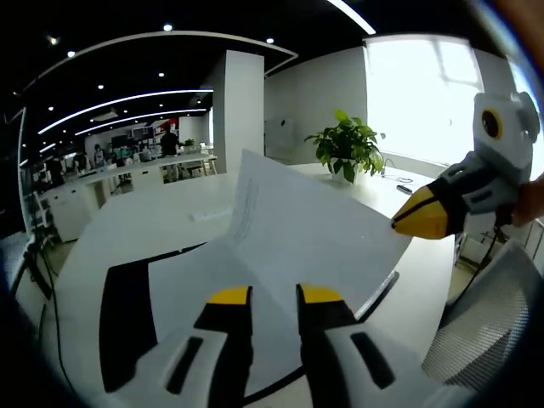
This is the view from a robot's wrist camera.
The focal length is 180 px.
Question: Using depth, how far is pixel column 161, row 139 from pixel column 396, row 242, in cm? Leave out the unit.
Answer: 476.7

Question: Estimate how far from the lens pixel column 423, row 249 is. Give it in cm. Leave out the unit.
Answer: 30.8

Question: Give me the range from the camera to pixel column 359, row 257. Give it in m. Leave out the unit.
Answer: 0.154

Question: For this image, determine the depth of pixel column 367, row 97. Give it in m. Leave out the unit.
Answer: 1.933

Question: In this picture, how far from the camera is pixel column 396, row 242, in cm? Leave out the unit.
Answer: 12.8

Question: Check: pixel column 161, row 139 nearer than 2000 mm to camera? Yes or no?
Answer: No

